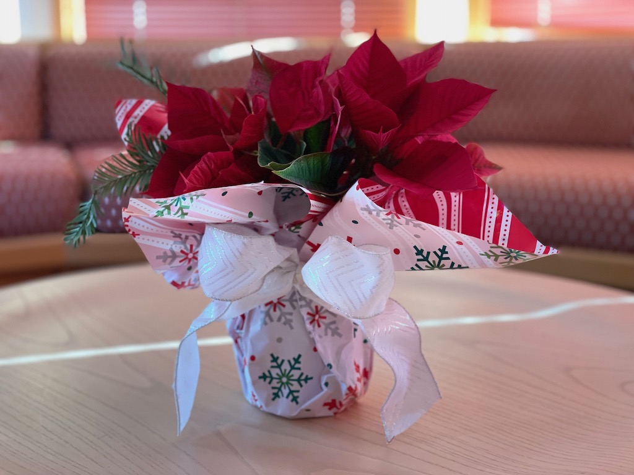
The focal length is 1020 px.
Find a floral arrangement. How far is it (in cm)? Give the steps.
Position in the image: (310, 216)
Edge pixels: (97, 182), (553, 250)
Size in pixels = sqrt((553 - 97)^2 + (250 - 182)^2) = 461 px
Actual size: about 35.2 cm
Depth = focal length * actual size / size in pixels = 1020 * 35.2 / 461 = 77.9 cm
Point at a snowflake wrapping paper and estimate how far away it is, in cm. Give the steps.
Position in the image: (320, 284)
Edge pixels: (168, 281), (555, 252)
Size in pixels = sqrt((555 - 168)^2 + (281 - 252)^2) = 388 px
Actual size: about 30.0 cm
Depth = focal length * actual size / size in pixels = 1020 * 30.0 / 388 = 78.9 cm
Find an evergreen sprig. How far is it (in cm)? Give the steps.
Position in the image: (116, 181)
Edge pixels: (65, 242), (155, 136)
Size in pixels = sqrt((155 - 65)^2 + (242 - 136)^2) = 139 px
Actual size: about 11.3 cm
Depth = focal length * actual size / size in pixels = 1020 * 11.3 / 139 = 82.9 cm
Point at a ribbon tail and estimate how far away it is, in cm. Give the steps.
Position in the image: (214, 314)
Edge pixels: (174, 397), (285, 261)
Size in pixels = sqrt((285 - 174)^2 + (397 - 261)^2) = 176 px
Actual size: about 14.1 cm
Depth = focal length * actual size / size in pixels = 1020 * 14.1 / 176 = 81.7 cm
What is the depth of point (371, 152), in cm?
77.8
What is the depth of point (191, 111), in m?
0.793
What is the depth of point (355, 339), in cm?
83.6
